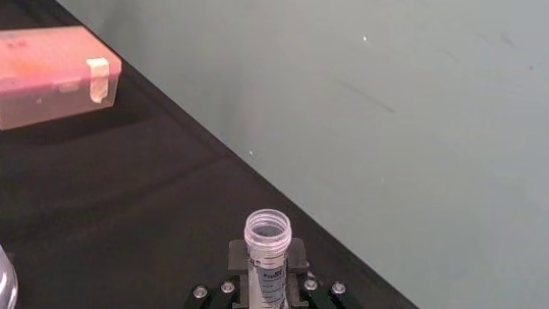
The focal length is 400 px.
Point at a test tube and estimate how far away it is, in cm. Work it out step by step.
Pixel: (268, 235)
Edges: (249, 271), (285, 271)
Apparent size = 285 − 249 = 36 px
True size ≈ 1.4 cm
Distance = focal length × true size / apparent size = 400 × 1.4 / 36 = 15.6 cm
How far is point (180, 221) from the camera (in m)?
0.327
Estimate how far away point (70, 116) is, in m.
0.388
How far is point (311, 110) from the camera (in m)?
0.762
